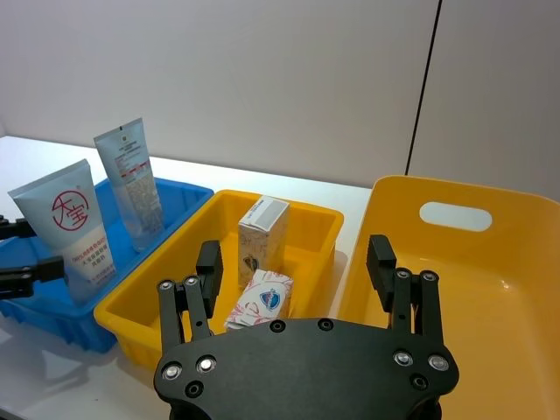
**Question:** I'd like the distance from the camera to the spot at (213, 183). Answer in a sentence.
**Answer:** The spot at (213, 183) has a depth from the camera of 63.6cm.

**Question:** Which of the two, the spot at (475, 325) or the spot at (304, 73), is further from the camera? Answer in a sentence.
**Answer:** Of the pair the spot at (475, 325) and the spot at (304, 73), the one farther out is the spot at (304, 73).

**Question:** Find the distance between the big yellow bin at (525, 290) and the camera. Answer in a sentence.
**Answer:** Relative to the camera, the big yellow bin at (525, 290) sits at a depth of 38.6cm.

**Question:** distance from camera to the spot at (278, 115)? Answer in a sentence.
**Answer:** Measured from the camera, the spot at (278, 115) is 58.8cm away.

**Question:** Using depth, how far is the big yellow bin at (525, 290) from the spot at (514, 233)? Answer in a sentence.
**Answer:** The actual distance between the big yellow bin at (525, 290) and the spot at (514, 233) is close to 6.5cm.

**Question:** does the spot at (43, 154) sit closer to the lens than the spot at (360, 214) does
Write 1 for yes and 0 for no.
**Answer:** 0

**Question:** depth of the spot at (514, 233)
Answer in a sentence.
**Answer:** The depth of the spot at (514, 233) is 39.4cm.

